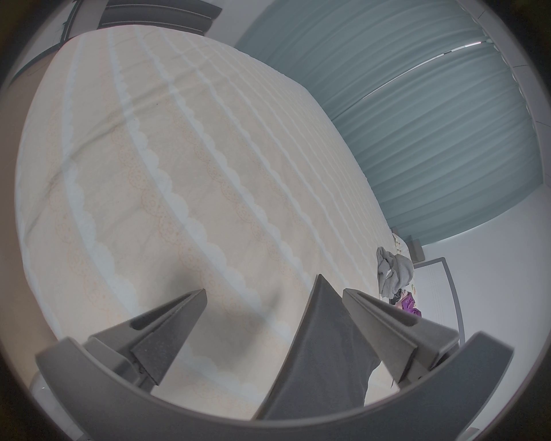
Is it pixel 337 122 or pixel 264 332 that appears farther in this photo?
pixel 337 122

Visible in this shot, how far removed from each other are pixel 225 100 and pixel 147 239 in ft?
0.85

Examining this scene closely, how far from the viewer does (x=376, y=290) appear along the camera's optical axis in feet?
1.31

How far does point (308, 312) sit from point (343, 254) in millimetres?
170

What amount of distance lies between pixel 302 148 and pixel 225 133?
0.696 ft

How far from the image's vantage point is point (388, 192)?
1267 millimetres

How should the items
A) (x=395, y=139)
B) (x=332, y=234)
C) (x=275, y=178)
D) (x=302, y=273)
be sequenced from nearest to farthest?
(x=302, y=273) → (x=275, y=178) → (x=332, y=234) → (x=395, y=139)

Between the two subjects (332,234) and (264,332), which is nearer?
(264,332)

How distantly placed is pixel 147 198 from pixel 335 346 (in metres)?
0.30

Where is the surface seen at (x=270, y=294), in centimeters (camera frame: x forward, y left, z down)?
(15.3, 0.5, 8.1)

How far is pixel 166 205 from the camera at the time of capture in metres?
0.11

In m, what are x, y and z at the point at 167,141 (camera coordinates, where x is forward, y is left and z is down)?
(0.128, 0.116, -0.085)

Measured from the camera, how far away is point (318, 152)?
1.377ft

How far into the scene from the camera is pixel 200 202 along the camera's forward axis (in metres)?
0.14

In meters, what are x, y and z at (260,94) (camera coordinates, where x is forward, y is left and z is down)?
(0.314, 0.038, -0.328)

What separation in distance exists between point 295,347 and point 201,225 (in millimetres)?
171

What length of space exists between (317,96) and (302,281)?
5.417ft

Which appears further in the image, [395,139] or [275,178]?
[395,139]

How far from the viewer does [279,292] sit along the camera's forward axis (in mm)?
162

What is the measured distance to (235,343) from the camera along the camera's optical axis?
10.9cm

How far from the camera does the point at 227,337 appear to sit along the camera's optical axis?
0.350 feet

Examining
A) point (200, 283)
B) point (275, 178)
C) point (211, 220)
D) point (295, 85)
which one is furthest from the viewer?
point (295, 85)

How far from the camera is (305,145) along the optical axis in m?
0.37
